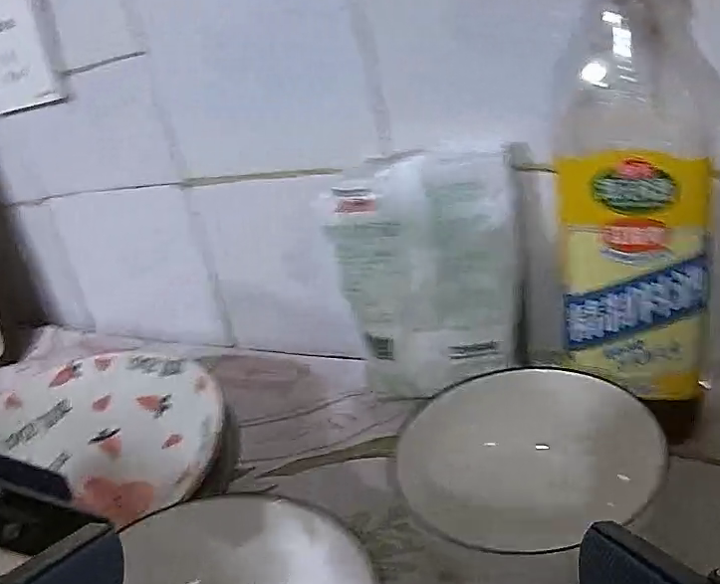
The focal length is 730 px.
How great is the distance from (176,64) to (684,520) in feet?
1.285

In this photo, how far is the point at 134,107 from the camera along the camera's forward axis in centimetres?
47.7

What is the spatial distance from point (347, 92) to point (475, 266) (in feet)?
0.401

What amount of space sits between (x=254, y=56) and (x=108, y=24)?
0.112 m

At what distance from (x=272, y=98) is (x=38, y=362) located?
0.308m

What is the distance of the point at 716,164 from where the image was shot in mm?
343

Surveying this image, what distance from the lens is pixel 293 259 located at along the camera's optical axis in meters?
0.490

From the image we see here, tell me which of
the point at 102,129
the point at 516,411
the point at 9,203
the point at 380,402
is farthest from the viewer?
the point at 9,203

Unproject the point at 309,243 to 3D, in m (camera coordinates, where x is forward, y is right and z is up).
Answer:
(0.479, -0.033, 0.032)

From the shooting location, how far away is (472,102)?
1.269ft

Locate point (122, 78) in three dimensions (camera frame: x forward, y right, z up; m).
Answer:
(0.468, -0.157, 0.146)

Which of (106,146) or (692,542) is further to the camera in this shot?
(106,146)

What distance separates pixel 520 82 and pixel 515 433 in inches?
7.04

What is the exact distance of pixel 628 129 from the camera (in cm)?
30.5

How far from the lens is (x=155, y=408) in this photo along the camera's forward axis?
0.441 metres

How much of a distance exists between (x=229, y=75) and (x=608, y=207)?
9.53 inches

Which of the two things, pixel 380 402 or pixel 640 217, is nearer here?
pixel 640 217

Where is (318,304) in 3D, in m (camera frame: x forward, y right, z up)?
(0.501, -0.028, -0.009)

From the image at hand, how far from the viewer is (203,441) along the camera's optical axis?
388 millimetres

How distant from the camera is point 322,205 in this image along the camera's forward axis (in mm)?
419

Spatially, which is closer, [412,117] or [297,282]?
[412,117]

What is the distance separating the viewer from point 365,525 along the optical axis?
0.360 m

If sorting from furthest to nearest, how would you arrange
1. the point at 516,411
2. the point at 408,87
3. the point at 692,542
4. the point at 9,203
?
the point at 9,203
the point at 408,87
the point at 516,411
the point at 692,542
